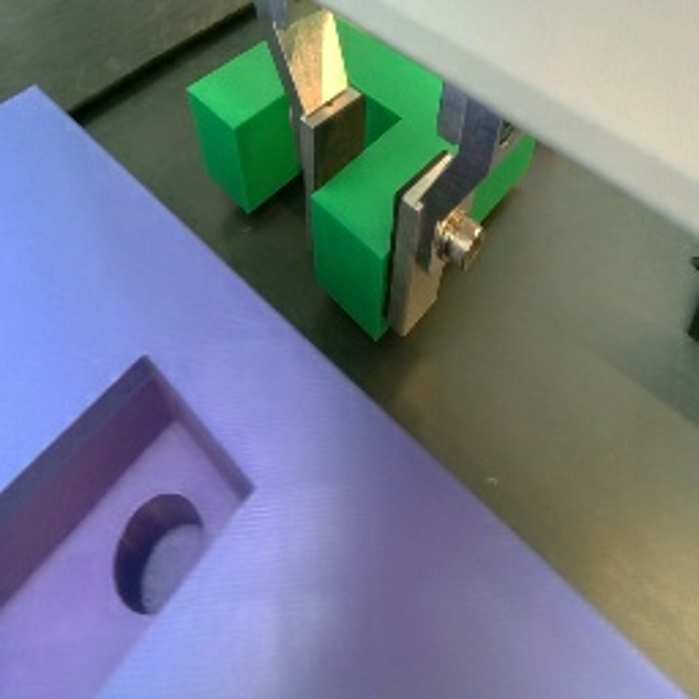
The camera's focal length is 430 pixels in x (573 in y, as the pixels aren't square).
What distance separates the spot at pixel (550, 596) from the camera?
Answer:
I'd estimate 6.4cm.
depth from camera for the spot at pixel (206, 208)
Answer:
Roughly 19.2cm.
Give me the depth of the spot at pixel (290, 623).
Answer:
I'd estimate 6.4cm.
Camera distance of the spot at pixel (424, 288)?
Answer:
I'd estimate 13.5cm.
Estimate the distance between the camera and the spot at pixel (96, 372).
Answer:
It's 8.6cm away.
